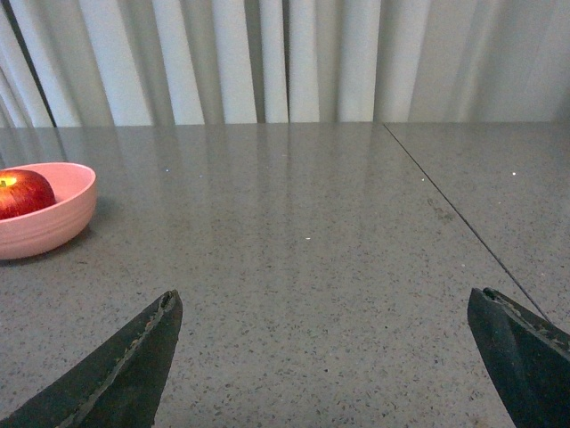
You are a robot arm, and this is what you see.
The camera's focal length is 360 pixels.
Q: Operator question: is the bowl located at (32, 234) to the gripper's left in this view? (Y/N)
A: Y
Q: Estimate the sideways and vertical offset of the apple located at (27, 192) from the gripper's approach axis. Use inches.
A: Left 9.8 in / down 2.9 in
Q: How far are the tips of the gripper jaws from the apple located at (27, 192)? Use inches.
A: About 13.4 in
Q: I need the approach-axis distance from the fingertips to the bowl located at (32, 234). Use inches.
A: About 6.9 in
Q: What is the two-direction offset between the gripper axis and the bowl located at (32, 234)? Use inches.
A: Left 8.8 in / down 3.6 in
